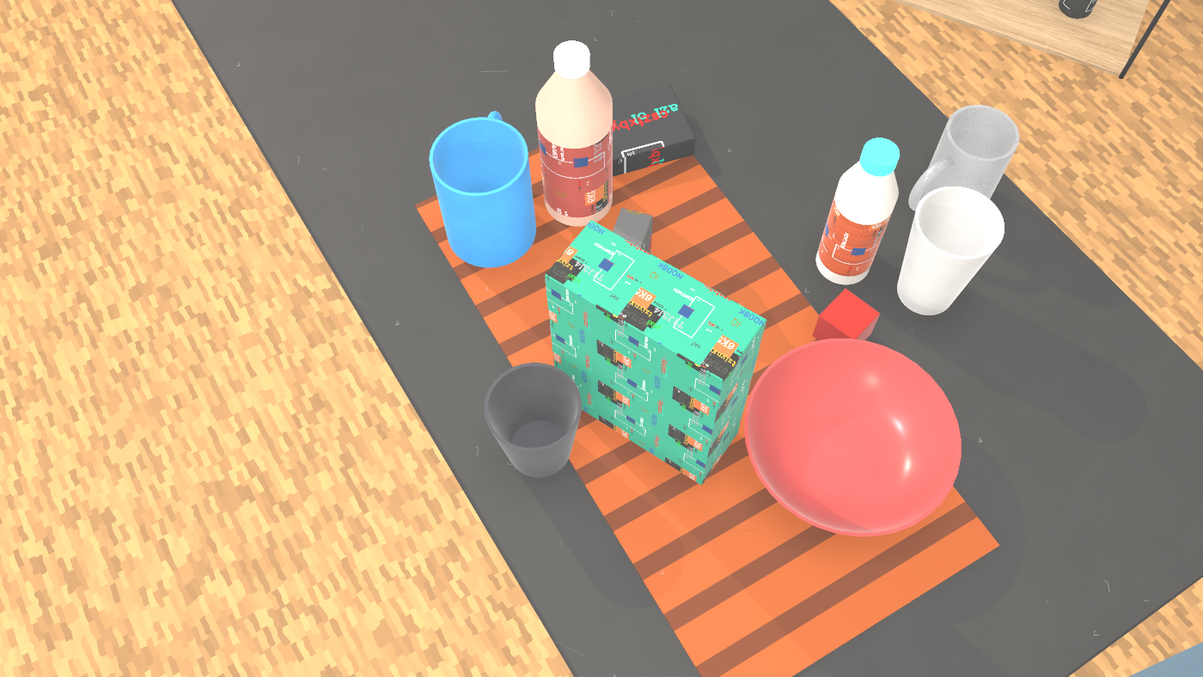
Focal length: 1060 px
| the box seen at (651, 349) z distance from camera | 0.762 meters |
| the bottle seen at (575, 139) camera depth | 0.923 meters |
| the point at (609, 241) vs the cup seen at (952, 233) closest | The point at (609, 241) |
| more remote of the point at (217, 481) and the point at (1087, 152) | The point at (1087, 152) |
| the point at (657, 308)-the point at (857, 111) closer to camera | The point at (657, 308) |
| nearest pick (the point at (242, 240), the point at (662, 104)) | The point at (662, 104) |
| Distance (the cup seen at (952, 233), the bottle seen at (575, 139)) | 0.351 meters |
